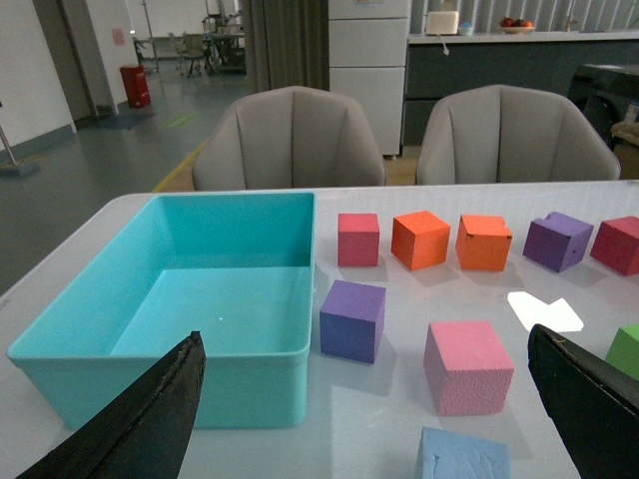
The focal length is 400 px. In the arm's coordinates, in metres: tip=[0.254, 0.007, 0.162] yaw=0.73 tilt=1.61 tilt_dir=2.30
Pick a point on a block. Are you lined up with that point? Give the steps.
Block: at (469, 368)
Where the gripper would land if lowered straight down: below the picture
Error right in the picture: about 0.124 m
Error up in the picture: about 0.170 m
Picture right, in the arm's axes = (cos(yaw), sin(yaw)) = (cos(0.73), sin(0.73)) = (0.745, 0.667)
Picture up, in the arm's axes = (-sin(yaw), cos(yaw)) = (-0.667, 0.745)
Move = error right * picture right + error up * picture up = 0.124 * (0.745, 0.667) + 0.170 * (-0.667, 0.745) = (-0.021, 0.209) m
Goal = tip + move = (0.254, 0.007) + (-0.021, 0.209) = (0.233, 0.216) m
Distance to move = sqrt((-0.021)^2 + 0.209^2) = 0.210 m
Lined up (within 0.02 m)? 0.210 >= 0.02, so no
